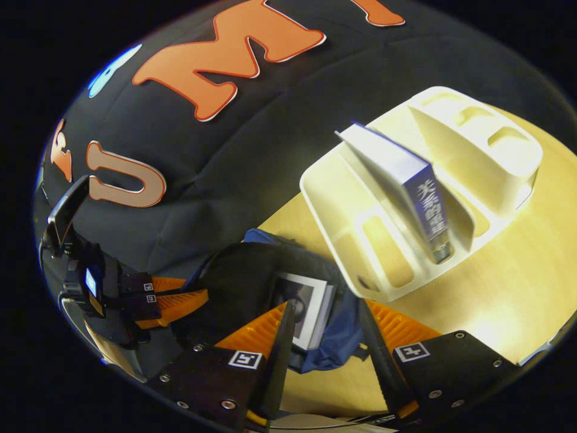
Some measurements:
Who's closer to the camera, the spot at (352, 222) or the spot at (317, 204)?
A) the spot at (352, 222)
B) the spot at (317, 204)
B
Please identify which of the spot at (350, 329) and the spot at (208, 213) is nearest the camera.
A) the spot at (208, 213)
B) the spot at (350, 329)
B
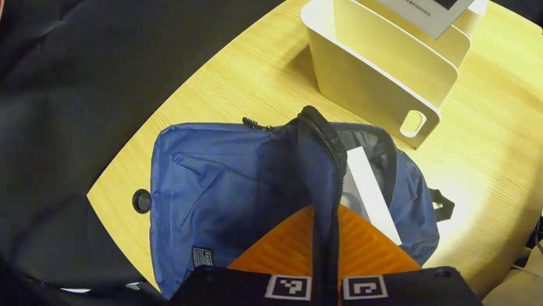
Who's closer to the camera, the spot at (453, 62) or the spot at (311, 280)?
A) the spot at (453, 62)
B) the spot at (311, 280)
B
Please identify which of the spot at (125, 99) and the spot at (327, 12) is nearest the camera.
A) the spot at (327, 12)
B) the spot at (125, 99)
A
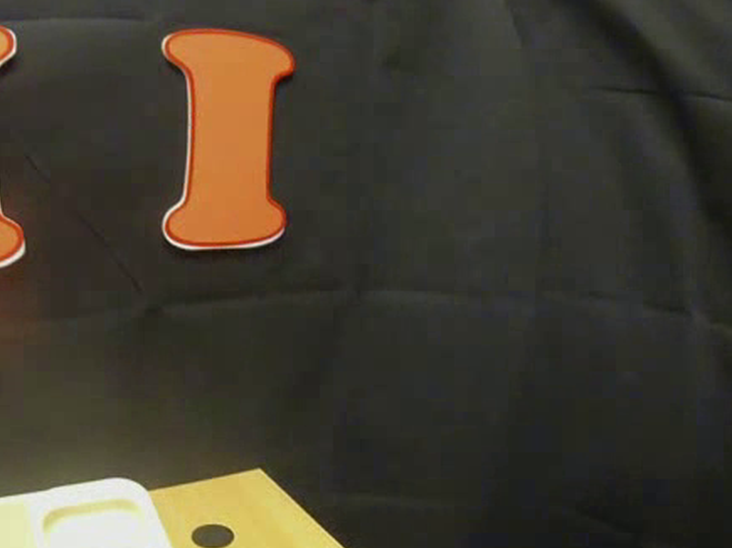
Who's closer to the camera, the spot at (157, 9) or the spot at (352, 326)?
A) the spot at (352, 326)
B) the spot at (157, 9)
B
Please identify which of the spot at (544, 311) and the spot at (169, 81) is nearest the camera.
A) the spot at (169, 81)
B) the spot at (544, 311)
A
